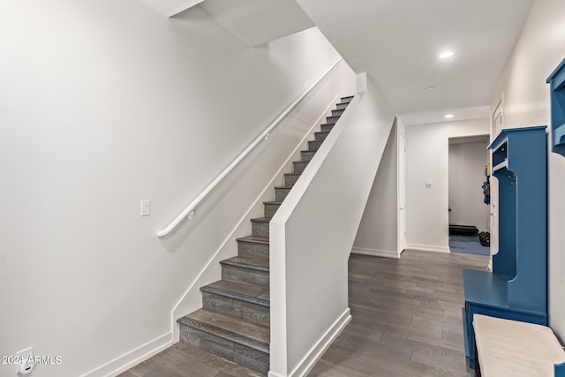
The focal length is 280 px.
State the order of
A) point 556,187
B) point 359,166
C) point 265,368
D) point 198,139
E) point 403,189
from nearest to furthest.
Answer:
point 556,187
point 265,368
point 198,139
point 359,166
point 403,189

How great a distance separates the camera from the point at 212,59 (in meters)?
2.63

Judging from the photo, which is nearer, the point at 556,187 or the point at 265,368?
the point at 556,187

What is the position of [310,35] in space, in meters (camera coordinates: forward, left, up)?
(4.39, -0.43, 2.37)

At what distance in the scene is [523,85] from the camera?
7.12ft

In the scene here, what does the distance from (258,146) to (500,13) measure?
2295 millimetres

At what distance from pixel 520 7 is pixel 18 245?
3437mm

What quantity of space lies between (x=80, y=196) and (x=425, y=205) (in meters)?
5.71

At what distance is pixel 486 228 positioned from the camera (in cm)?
770

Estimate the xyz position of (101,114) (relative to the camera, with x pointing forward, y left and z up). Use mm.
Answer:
(1812, 1159, 474)

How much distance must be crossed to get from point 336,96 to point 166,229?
13.6 ft

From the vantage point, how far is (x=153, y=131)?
212 centimetres

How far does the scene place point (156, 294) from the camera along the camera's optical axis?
215 cm

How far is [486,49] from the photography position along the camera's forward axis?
2.59 meters

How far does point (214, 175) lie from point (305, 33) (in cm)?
290

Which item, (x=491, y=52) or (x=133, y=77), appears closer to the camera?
(x=133, y=77)

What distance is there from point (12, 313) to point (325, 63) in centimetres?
486

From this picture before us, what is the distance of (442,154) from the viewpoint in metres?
5.52

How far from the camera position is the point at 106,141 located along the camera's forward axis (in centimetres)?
184

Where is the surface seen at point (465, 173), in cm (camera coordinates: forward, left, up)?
(792, -512, 42)

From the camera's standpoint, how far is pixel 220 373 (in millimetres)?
1896

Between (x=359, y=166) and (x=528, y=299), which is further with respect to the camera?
(x=359, y=166)

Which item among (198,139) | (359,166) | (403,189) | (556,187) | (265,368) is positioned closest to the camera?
(556,187)
